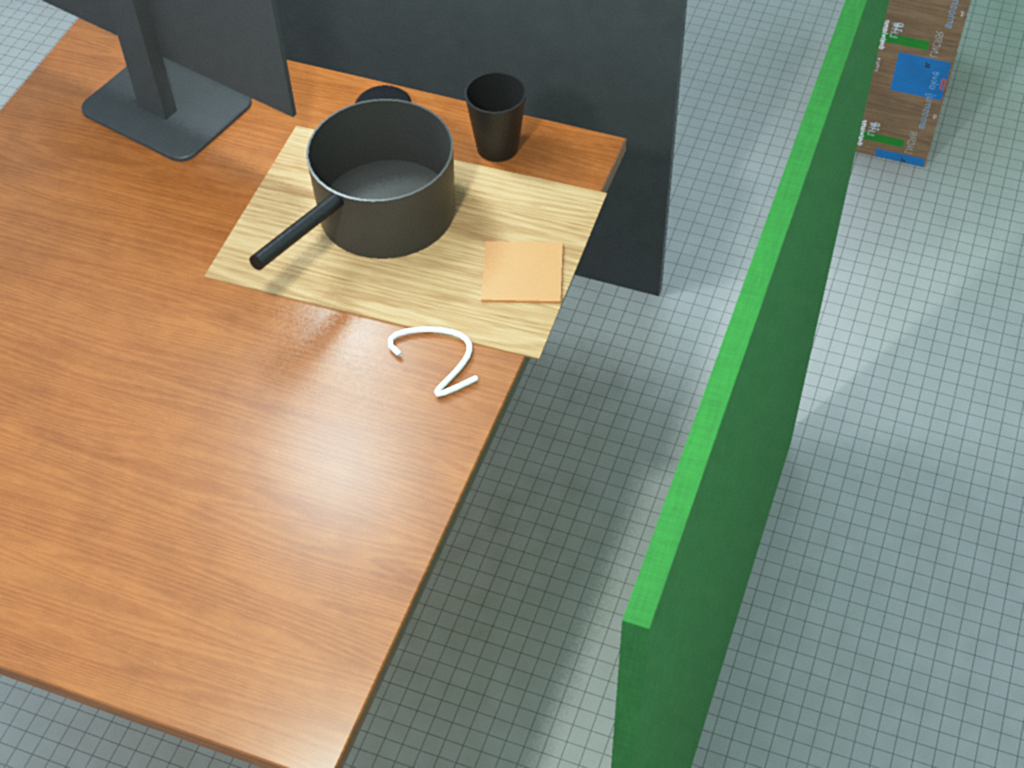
Operator: I'd like the distance from the camera to the tile located at (522, 272).
1: 15.14m
2: 3.90m
3: 7.68m
4: 1.98m
Robot: 4
Operator: Judging by depth only, is the spot at (278, 0) nearer to the viewer than the monitor located at (198, 44)?
1: No
2: Yes
Robot: 1
Operator: Next: the spot at (1017, 167) or the spot at (415, 221), which is closer to the camera?
1: the spot at (1017, 167)
2: the spot at (415, 221)
Robot: 2
Operator: Distance of the spot at (521, 414) from the lens?
1: 1.28m
2: 2.63m
3: 0.63m
4: 0.31m
Robot: 2
Operator: Please tell me the depth of the cup located at (496, 114) as seen from the camera.
1: 2.03m
2: 11.14m
3: 6.31m
4: 3.58m
Robot: 1
Operator: The spot at (135, 64) and the spot at (434, 476): which one is nearer to the camera?
1: the spot at (135, 64)
2: the spot at (434, 476)
Robot: 2
Operator: Estimate how far from the lens the spot at (440, 274) is.
1: 1.12m
2: 1.99m
3: 0.64m
Robot: 2
